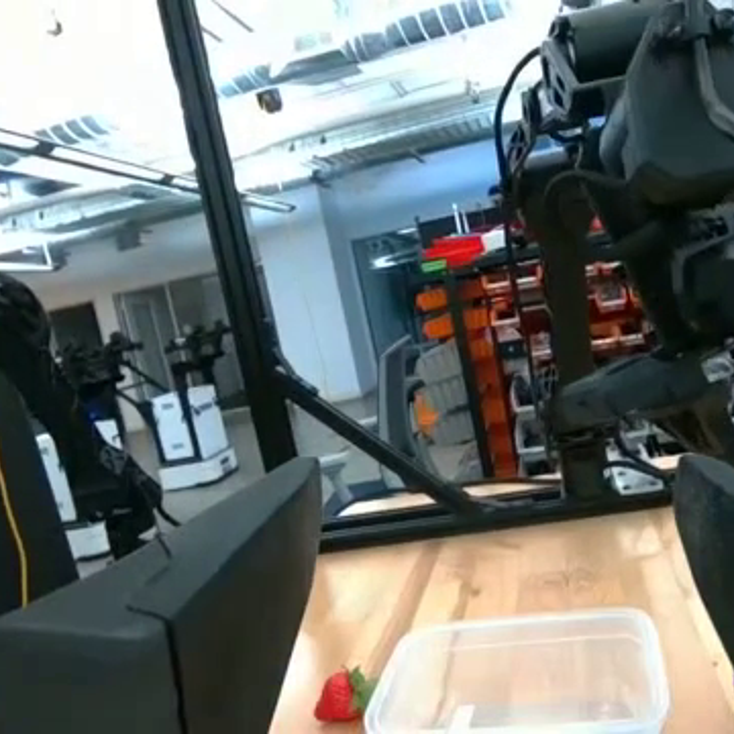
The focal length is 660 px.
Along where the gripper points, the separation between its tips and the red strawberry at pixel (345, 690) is 262 mm.
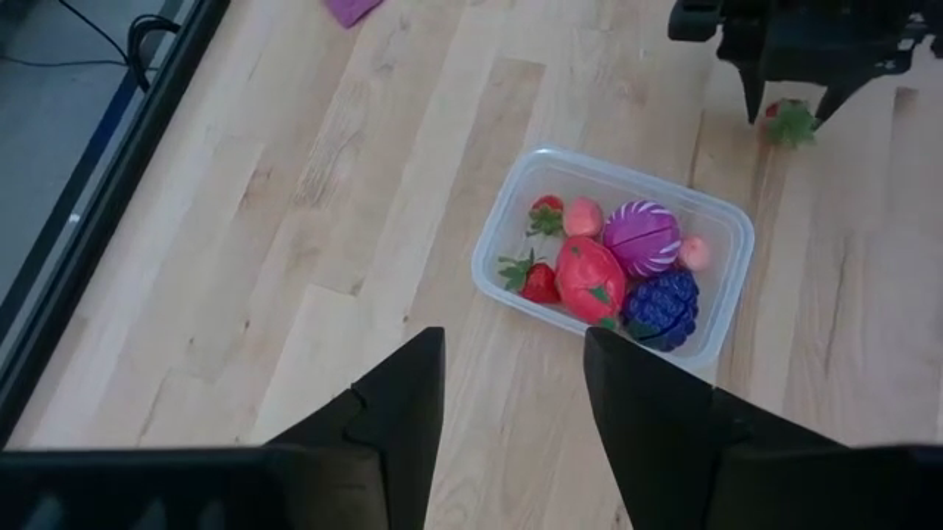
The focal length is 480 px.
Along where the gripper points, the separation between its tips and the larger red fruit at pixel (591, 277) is 205 mm.
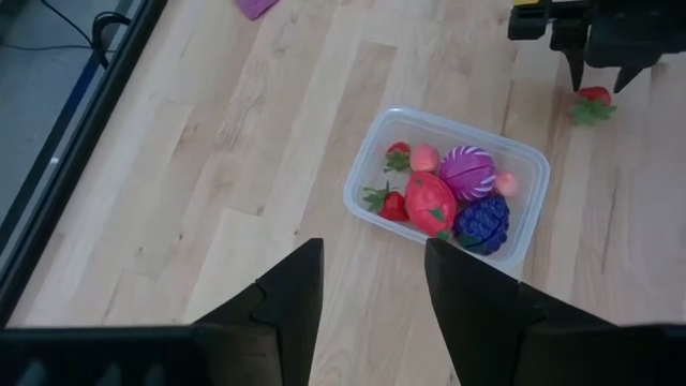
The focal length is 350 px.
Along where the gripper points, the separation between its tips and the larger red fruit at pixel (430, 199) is 206 mm.
